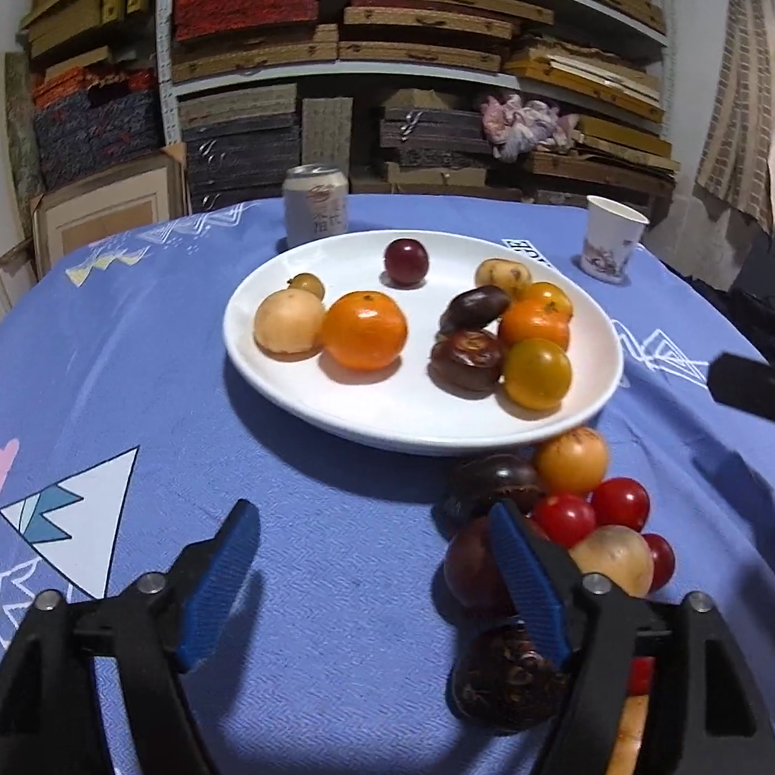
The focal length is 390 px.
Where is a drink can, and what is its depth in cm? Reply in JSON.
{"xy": [314, 192], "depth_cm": 32.3}
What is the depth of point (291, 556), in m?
0.153
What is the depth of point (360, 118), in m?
1.078
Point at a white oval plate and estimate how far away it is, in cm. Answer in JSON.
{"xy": [398, 409], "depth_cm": 20.5}
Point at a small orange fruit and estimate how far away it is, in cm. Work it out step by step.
Location: (363, 332)
Edges: (320, 330), (407, 330)
Size in pixels = 407 − 320 = 87 px
Real size ≈ 4.7 cm
Depth = focal length × real size / size in pixels = 390 × 4.7 / 87 = 21.1 cm
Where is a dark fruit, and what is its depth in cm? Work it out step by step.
Location: (468, 358)
Edges: (431, 351), (500, 365)
Size in pixels = √((500 − 431)² + (365 − 351)²) = 70 px
Real size ≈ 3.9 cm
Depth = focal length × real size / size in pixels = 390 × 3.9 / 70 = 21.7 cm
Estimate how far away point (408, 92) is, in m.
0.983
